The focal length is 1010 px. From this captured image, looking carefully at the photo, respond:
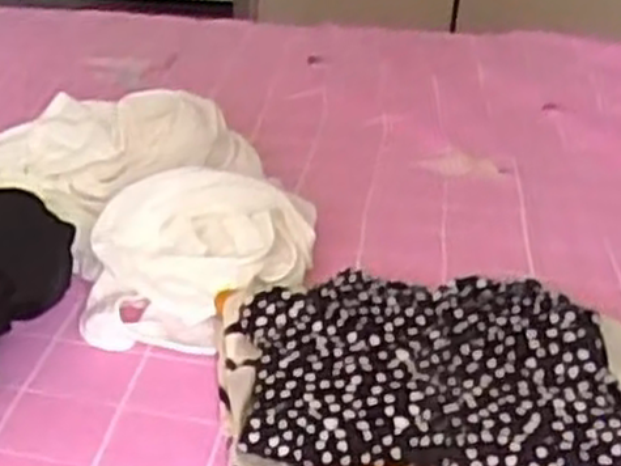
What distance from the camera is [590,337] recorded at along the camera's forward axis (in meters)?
0.774

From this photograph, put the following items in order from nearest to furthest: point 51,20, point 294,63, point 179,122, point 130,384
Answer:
1. point 130,384
2. point 179,122
3. point 294,63
4. point 51,20

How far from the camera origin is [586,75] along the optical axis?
160.0cm

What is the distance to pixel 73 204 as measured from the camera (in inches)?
41.93

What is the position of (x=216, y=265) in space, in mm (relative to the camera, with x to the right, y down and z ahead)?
(-83, 27, 880)

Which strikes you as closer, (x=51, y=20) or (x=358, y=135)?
(x=358, y=135)

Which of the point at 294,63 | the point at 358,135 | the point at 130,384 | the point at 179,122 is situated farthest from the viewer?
the point at 294,63

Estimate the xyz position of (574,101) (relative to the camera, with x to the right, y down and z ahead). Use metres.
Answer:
(0.355, -0.177, 1.513)

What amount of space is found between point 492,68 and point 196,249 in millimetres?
822

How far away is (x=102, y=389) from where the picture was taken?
0.772m

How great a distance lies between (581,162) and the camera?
130.8 centimetres

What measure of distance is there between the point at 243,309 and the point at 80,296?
16.9 cm

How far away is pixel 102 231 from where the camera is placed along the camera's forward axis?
2.884 feet

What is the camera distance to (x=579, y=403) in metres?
0.734

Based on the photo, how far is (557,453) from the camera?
687 millimetres

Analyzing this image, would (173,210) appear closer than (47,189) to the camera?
Yes

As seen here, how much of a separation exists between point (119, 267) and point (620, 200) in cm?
58.6

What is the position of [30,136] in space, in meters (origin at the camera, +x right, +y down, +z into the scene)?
(-0.298, -0.104, 1.059)

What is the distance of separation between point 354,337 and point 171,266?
0.623ft

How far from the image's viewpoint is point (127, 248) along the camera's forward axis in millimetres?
897

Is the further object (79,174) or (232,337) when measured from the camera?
(79,174)

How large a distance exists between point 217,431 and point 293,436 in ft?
0.233

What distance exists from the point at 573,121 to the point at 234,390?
84.2 cm
